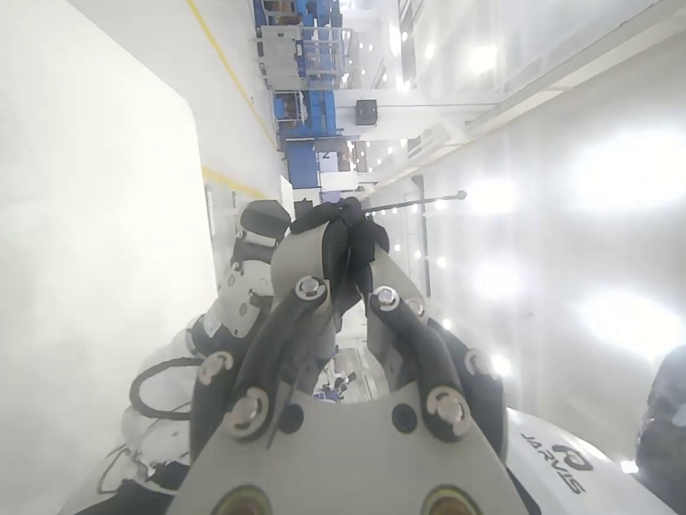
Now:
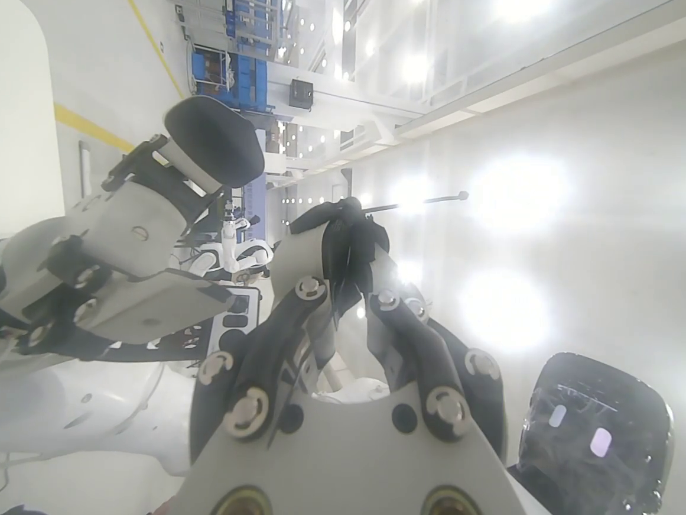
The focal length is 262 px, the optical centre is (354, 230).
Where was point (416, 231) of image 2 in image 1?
[504, 231]
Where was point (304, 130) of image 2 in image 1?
[371, 145]
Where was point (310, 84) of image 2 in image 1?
[373, 101]
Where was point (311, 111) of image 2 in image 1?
[376, 126]
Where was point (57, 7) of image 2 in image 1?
[187, 89]
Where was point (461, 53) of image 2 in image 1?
[536, 28]
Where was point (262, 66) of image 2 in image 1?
[330, 95]
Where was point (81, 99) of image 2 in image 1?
[204, 153]
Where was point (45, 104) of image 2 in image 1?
[196, 161]
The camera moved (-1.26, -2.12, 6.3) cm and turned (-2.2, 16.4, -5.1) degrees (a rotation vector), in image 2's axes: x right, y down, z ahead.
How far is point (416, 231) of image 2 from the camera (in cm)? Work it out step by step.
Same point in image 1: (504, 231)
Lens distortion: small
With the camera's turn undone = (504, 231) rotated by (2.2, -16.4, 5.1) degrees = (416, 230)
Shift in y = 230 - 231 = -1 px, too small to triangulate
Depth by eye ≈ 529.9 cm
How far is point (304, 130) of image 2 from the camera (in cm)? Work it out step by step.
Same point in image 1: (371, 145)
Lens distortion: small
With the camera's turn undone = (371, 145) rotated by (2.2, -16.4, 5.1) degrees = (303, 130)
Shift in x = 303 - 304 = -1 px, too small to triangulate
Depth by eye ≈ 673.5 cm
